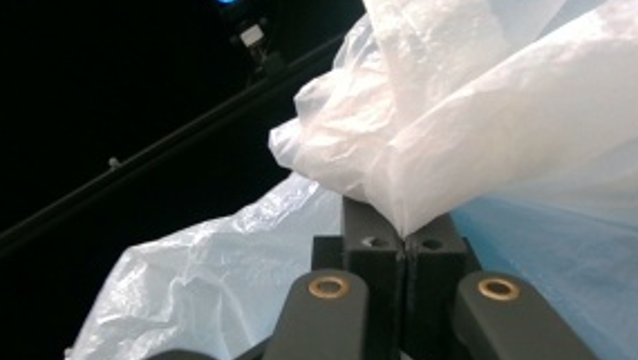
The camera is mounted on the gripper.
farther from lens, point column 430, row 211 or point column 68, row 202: point column 68, row 202
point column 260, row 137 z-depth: 100 centimeters
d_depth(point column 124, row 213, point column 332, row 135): 86 centimeters
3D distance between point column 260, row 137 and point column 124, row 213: 30 centimeters
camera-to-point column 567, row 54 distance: 8 centimeters
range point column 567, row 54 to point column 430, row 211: 4 centimeters
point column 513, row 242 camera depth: 12 centimeters
